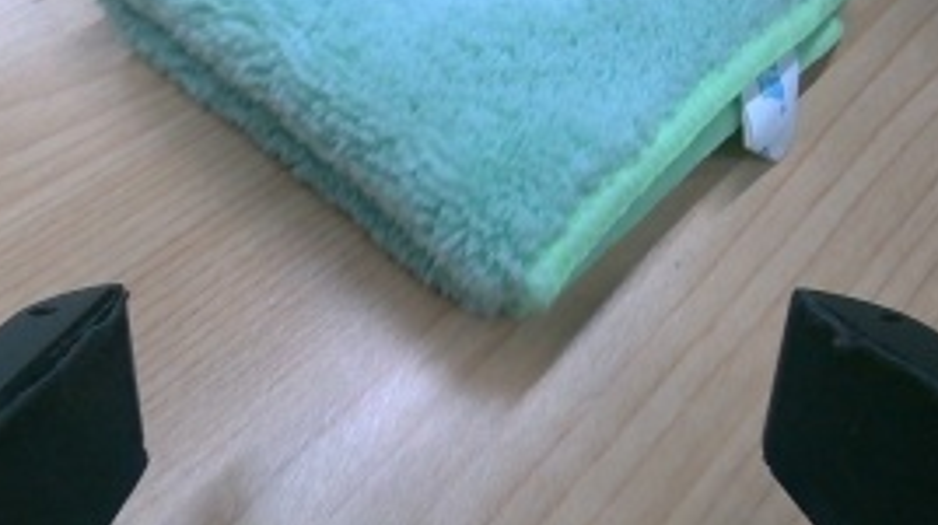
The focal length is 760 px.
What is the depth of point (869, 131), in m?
0.166
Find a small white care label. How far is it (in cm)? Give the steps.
Position in the image: (768, 99)
Edge pixels: (767, 159), (772, 68)
Apparent size = sqrt((772 - 767)^2 + (159 - 68)^2) = 91 px
Physical size ≈ 1.8 cm
Depth = focal length * physical size / apparent size = 760 * 1.8 / 91 = 15.0 cm
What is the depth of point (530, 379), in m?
0.137
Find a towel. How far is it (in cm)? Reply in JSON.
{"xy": [484, 68], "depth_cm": 13.8}
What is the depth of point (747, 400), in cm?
13.7
